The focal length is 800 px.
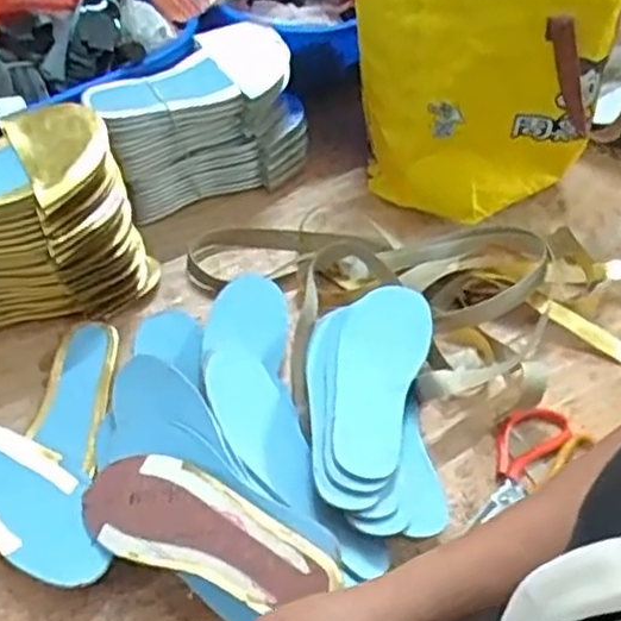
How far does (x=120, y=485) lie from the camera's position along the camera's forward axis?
0.692 meters

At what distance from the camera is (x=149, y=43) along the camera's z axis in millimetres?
929

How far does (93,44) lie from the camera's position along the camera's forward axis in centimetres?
90.8

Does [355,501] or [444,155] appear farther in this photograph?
[444,155]

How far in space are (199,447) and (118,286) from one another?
0.231 meters

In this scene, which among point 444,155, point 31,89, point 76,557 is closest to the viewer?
point 76,557

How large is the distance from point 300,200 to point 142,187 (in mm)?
203

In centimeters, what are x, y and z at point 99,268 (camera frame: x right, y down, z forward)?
(-21.6, -4.3, 80.8)

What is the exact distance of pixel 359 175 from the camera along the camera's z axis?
41.65 inches

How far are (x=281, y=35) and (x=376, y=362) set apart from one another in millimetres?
455

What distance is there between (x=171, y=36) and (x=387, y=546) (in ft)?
2.084

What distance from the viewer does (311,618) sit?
44.5cm

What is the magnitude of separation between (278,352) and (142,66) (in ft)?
1.196

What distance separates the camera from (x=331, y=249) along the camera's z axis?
0.917m

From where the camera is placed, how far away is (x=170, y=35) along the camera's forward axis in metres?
0.956

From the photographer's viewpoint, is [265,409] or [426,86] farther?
[426,86]

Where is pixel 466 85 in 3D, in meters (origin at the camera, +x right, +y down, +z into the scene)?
(0.177, -0.255, 0.914)

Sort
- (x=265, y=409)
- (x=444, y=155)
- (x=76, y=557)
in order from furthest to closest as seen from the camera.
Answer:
1. (x=444, y=155)
2. (x=265, y=409)
3. (x=76, y=557)

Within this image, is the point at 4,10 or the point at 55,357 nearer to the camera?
the point at 55,357

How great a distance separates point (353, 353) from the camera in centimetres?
81.5

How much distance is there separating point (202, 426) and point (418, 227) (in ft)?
1.331

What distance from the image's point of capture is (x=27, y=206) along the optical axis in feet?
2.430

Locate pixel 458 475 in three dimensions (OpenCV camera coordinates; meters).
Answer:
(0.143, 0.160, 0.789)
